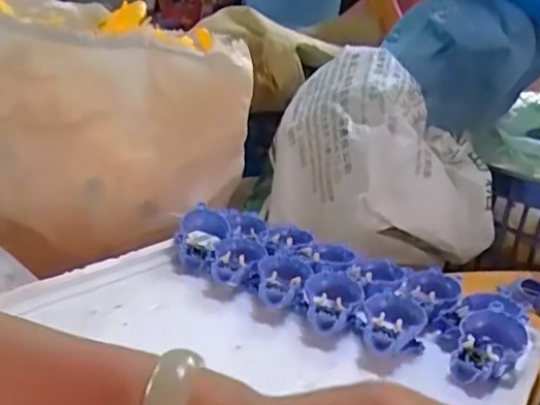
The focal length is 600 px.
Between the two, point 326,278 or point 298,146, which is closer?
point 326,278

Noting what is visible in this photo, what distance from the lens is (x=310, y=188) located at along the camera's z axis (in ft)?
3.290

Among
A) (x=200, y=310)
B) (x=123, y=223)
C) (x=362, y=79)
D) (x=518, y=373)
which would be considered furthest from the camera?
(x=362, y=79)

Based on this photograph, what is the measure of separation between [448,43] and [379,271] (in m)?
0.628

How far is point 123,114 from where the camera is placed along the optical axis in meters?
0.831

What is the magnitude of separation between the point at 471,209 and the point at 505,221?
9.7 cm

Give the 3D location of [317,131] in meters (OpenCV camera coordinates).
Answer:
(0.079, -0.119, 1.019)

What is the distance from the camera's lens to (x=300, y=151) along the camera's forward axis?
103.1 cm

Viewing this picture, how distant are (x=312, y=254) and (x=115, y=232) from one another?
312mm

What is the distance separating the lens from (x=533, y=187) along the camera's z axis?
108.1 cm

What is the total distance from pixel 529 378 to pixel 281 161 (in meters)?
0.561

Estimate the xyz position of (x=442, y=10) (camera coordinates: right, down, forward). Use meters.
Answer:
(0.322, -0.358, 1.147)

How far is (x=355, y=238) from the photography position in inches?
39.63

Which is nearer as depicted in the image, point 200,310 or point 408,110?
point 200,310

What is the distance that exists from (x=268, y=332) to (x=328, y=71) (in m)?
0.601

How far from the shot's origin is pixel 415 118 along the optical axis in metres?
1.055

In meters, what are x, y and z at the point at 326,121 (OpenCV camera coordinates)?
(0.095, -0.137, 1.023)

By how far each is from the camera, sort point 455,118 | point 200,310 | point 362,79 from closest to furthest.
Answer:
point 200,310 → point 362,79 → point 455,118

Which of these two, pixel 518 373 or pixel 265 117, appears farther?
pixel 265 117

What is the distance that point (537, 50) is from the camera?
3.911ft

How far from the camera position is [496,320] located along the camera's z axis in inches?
24.35

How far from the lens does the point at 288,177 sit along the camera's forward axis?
102.4 cm

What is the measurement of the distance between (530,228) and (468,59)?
1.114 ft
